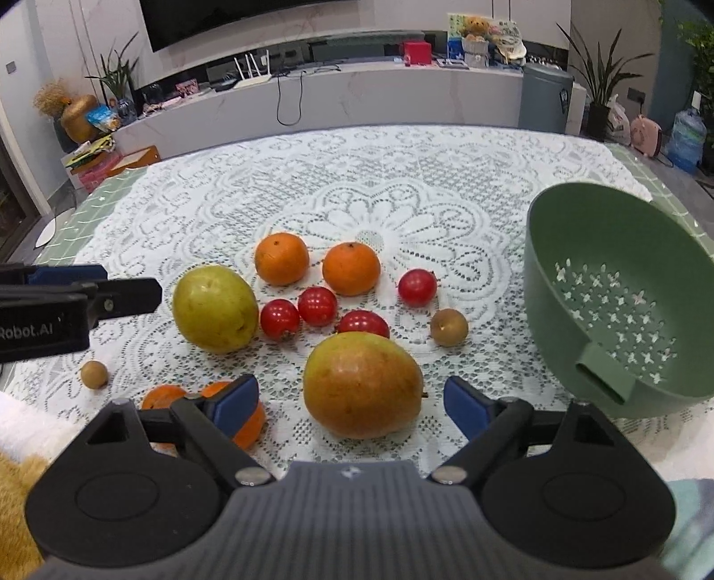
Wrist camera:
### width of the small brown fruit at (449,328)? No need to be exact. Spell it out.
Three centimetres

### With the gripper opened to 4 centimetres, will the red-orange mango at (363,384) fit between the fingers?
No

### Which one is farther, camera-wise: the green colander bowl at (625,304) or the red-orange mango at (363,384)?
The green colander bowl

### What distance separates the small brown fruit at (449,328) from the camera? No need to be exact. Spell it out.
Twenty-two centimetres

